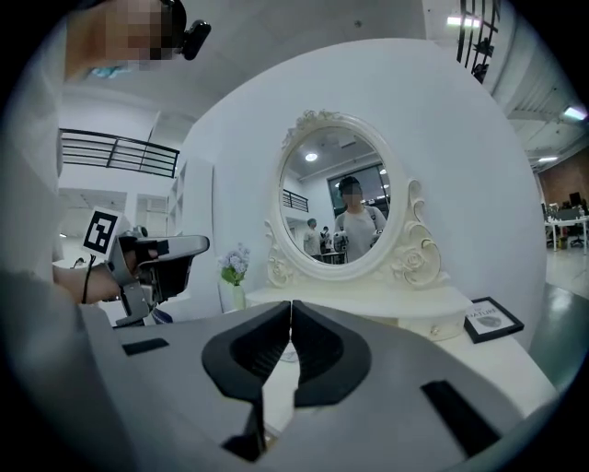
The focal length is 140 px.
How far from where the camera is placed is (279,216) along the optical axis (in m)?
0.62

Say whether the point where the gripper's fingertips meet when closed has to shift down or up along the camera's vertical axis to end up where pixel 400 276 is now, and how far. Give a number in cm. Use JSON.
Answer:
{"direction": "down", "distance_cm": 7.2}

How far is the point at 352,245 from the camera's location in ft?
1.50

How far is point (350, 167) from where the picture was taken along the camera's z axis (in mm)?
472

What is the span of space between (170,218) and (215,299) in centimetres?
106.1

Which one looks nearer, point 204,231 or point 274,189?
point 274,189

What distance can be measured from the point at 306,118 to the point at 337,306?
72.4 centimetres

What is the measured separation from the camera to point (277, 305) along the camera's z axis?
0.10m

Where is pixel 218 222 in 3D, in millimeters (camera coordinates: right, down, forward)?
(-599, -90, 1010)

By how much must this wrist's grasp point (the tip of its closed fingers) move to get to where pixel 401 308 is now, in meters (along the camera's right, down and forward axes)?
(0.261, 0.124, 0.154)

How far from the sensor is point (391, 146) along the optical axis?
35.7 centimetres

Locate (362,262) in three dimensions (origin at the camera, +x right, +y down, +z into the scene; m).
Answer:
(0.211, 0.088, 0.408)

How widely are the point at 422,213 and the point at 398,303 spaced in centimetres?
26.1

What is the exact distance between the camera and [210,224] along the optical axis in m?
1.05

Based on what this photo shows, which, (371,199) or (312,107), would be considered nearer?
(371,199)

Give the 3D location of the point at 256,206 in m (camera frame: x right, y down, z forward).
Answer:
(-0.209, -0.146, 0.727)

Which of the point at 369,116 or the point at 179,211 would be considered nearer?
the point at 369,116

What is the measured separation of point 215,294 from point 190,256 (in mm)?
1031

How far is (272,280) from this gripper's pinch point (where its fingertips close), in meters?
0.55

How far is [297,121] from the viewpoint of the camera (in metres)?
0.53

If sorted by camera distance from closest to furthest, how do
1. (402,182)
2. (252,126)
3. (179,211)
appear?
(402,182), (252,126), (179,211)

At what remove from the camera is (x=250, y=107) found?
2.631 feet

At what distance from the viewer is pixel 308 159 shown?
1.854ft

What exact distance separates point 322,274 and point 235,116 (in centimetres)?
138.7

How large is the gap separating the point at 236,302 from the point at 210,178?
108.4cm

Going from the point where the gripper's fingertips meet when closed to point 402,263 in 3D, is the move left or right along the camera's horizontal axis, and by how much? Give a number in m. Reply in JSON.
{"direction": "right", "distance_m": 0.322}

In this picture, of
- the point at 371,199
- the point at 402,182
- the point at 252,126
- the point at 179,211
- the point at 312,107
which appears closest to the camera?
the point at 402,182
